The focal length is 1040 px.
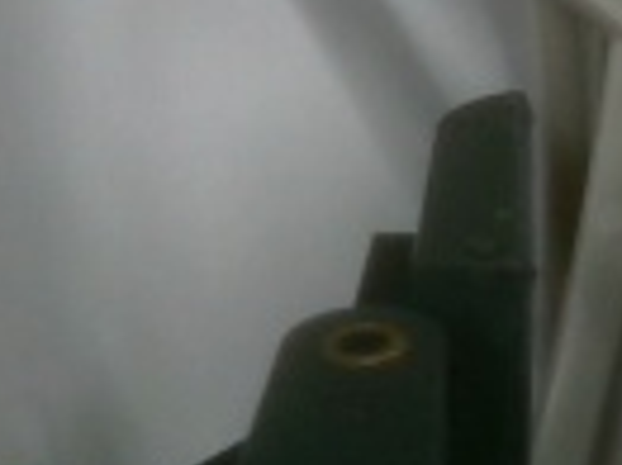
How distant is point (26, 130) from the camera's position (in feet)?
0.41

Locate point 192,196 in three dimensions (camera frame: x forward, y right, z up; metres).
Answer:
(0.125, -0.013, 0.004)

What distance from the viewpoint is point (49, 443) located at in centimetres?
12.1

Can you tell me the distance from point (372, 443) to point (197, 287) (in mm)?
65

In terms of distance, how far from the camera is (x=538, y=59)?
11.5 cm

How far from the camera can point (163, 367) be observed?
0.401 ft

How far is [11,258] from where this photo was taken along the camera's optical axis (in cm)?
12.4

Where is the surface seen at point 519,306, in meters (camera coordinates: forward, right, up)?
(0.072, 0.015, -0.005)

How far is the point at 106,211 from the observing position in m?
0.12

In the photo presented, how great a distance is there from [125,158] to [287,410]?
0.222 feet

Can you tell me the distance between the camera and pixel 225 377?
12.2cm

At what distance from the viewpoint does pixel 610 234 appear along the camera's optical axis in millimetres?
88

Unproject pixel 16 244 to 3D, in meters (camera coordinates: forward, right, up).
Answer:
(0.124, -0.032, -0.001)

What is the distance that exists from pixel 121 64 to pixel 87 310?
2.9cm

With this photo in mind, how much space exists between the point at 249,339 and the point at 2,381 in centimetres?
2.6

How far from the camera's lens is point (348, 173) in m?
0.13
